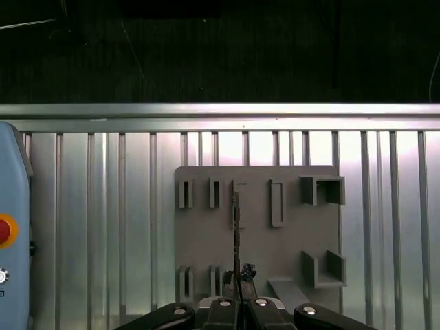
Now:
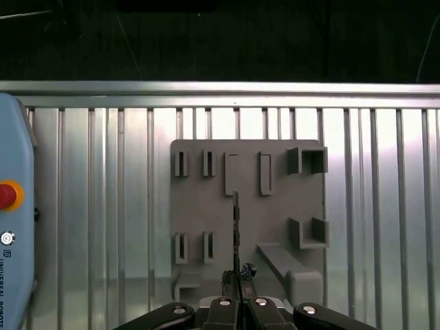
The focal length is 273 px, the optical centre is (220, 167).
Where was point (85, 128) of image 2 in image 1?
[84, 154]
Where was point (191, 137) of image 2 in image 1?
[196, 164]
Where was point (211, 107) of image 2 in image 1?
[218, 131]
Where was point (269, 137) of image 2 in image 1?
[281, 163]
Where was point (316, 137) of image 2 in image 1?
[331, 162]
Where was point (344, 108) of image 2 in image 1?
[362, 131]
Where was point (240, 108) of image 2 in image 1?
[250, 131]
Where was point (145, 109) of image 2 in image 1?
[147, 133]
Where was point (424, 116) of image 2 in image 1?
out of view
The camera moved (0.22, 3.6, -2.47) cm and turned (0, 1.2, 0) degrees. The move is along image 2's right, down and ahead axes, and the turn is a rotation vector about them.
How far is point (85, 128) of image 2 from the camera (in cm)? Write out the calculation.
Same point in image 1: (84, 154)
Lens distortion: small
With the camera's turn undone = (84, 154) rotated by (0, -1.2, 0) degrees = (77, 154)
Shift in y = 154 − 128 = 26 px
Pixels from centre = 154 − 167 = -13 px
Depth = (focal length × move down − pixels from centre × move ahead) ÷ shift = (273 × 3.6 − (-13) × (-2.47)) ÷ 26 = (982.8 − 32.11) ÷ 26 = 950.69 ÷ 26 = 36.6 cm
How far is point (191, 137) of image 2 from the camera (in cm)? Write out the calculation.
Same point in image 1: (196, 164)
Lens distortion: small
With the camera's turn undone = (196, 164) rotated by (0, -1.2, 0) degrees = (190, 164)
Shift in y = 164 − 137 = 27 px
Pixels from centre = 164 − 167 = -3 px
Depth = (focal length × move down − pixels from centre × move ahead) ÷ shift = (273 × 3.6 − (-3) × (-2.47)) ÷ 27 = (982.8 − 7.41) ÷ 27 = 975.39 ÷ 27 = 36.1 cm
